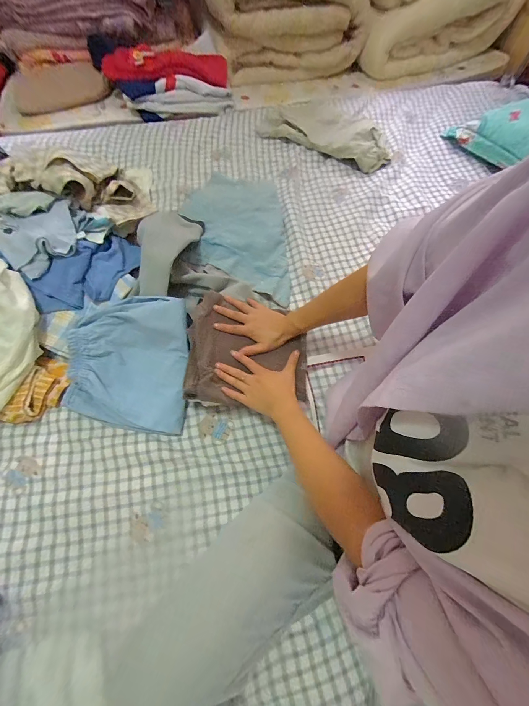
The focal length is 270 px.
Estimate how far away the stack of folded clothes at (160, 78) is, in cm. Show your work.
Endpoints: (93, 64), (228, 86)
Real size ≈ 42.3 cm
Size in pixels = √((228 − 93)² + (86 − 64)²) = 137 px
Depth = focal length × real size ÷ size in pixels = 270 × 42.3 ÷ 137 = 83.4 cm
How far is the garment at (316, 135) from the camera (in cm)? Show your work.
Endpoints: (264, 111), (390, 155)
Real size ≈ 39.3 cm
Size in pixels = √((390 − 264)² + (155 − 111)²) = 133 px
Depth = focal length × real size ÷ size in pixels = 270 × 39.3 ÷ 133 = 79.8 cm
